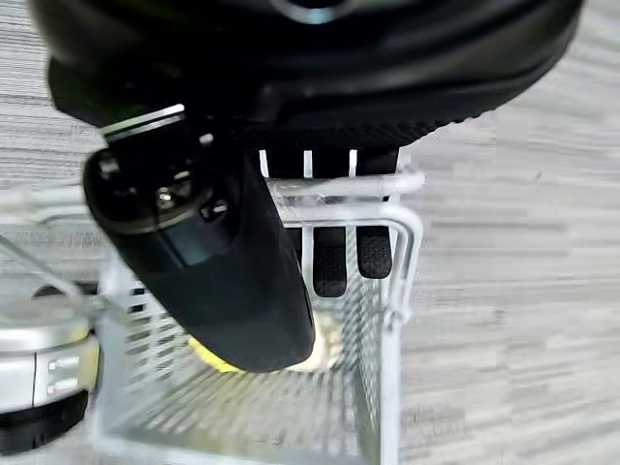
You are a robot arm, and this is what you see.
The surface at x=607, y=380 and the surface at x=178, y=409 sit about 1.22 m from each other.
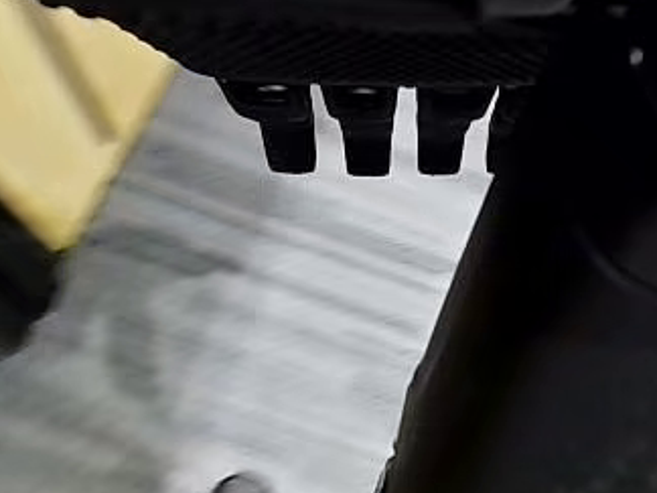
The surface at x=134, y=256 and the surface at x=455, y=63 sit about 0.67 m from each other.
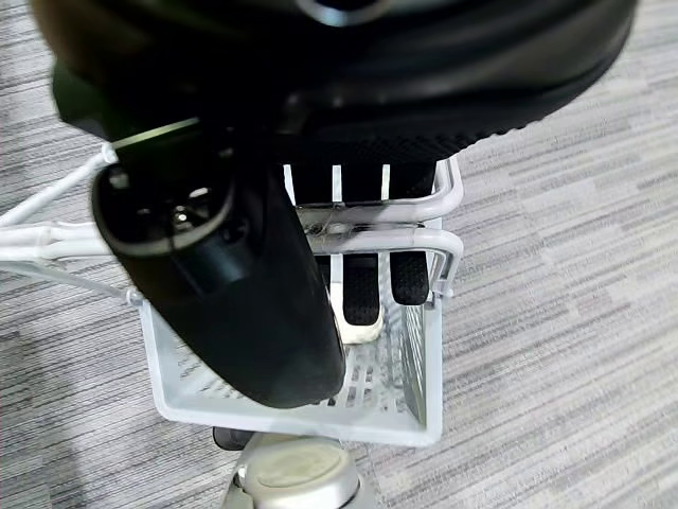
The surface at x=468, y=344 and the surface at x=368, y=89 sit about 0.63 m from each other.
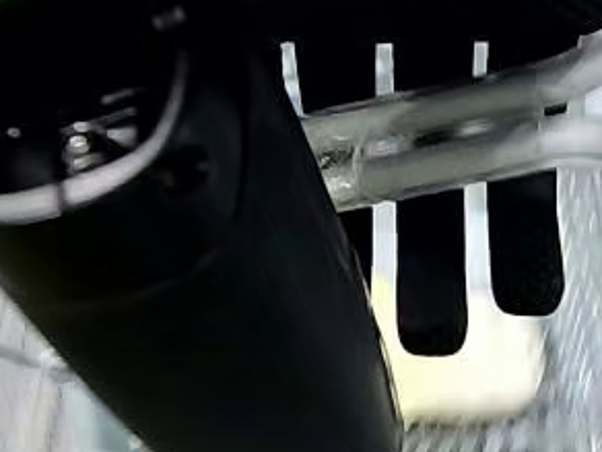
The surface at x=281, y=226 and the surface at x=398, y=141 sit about 0.05 m from each other.
